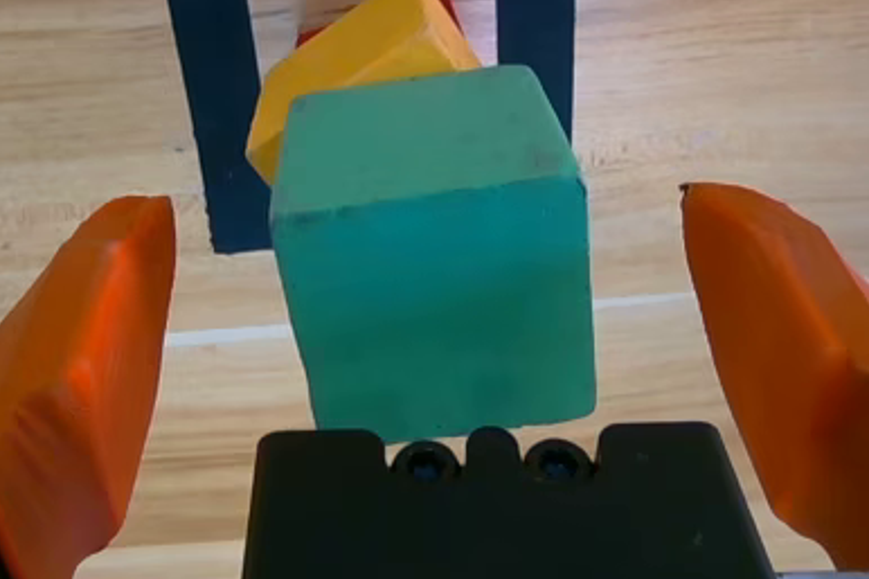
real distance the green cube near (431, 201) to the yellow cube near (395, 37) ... 43 millimetres
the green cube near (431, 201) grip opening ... 40 millimetres
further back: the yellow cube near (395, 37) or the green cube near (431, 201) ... The yellow cube
